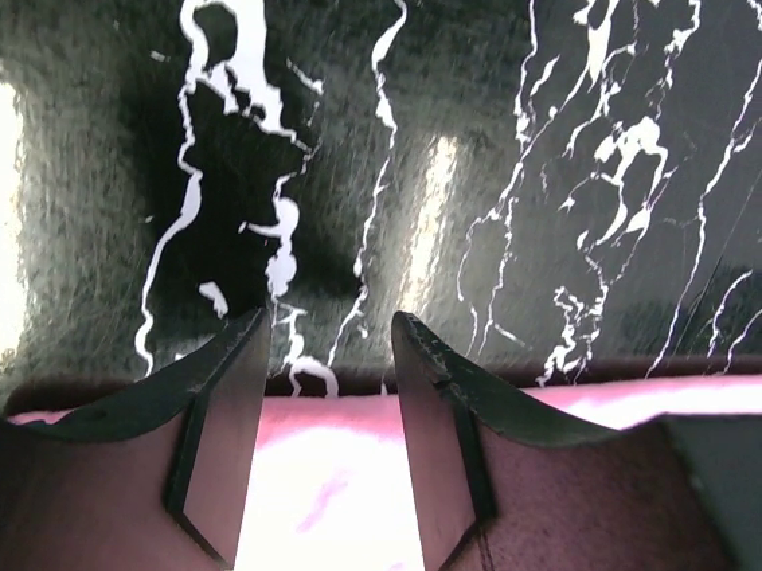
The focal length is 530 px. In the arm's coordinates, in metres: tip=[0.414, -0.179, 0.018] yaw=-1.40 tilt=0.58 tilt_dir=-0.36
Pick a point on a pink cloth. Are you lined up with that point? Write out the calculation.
Pink cloth: at (294, 524)
Spot straight below the gripper: (318, 314)
Error right in the image ≈ -0.009 m
Error up in the image ≈ -0.077 m
Image right, in the arm's axes = (cos(yaw), sin(yaw)) = (cos(-1.40), sin(-1.40)) = (0.170, -0.985)
Image up, in the arm's axes = (-sin(yaw), cos(yaw)) = (0.985, 0.170)
Move = error right × image right + error up × image up = -0.009 × (0.170, -0.985) + (-0.077) × (0.985, 0.170) = (-0.077, -0.004) m
Goal = tip + move = (0.414, -0.179) + (-0.077, -0.004) = (0.337, -0.183) m
Length of the move = √((-0.077)² + (-0.004)²) = 0.077 m
Lined up (within 0.02 m)? 0.077 ≥ 0.02, so no
